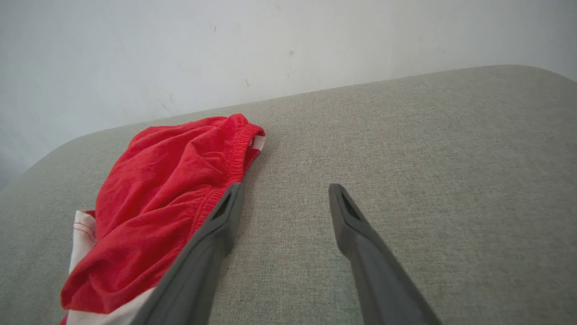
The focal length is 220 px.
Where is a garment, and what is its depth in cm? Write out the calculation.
Position in the image: (177, 168)
Edges: (68, 309), (220, 117)
Apparent span = √((220 - 68)² + (309 - 117)²) = 245 px
Actual span ≈ 22.1 cm
Distance = focal length × actual span / apparent span = 220 × 22.1 / 245 = 19.8 cm
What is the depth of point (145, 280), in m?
0.145
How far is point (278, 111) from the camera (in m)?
0.363
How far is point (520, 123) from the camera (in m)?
0.230
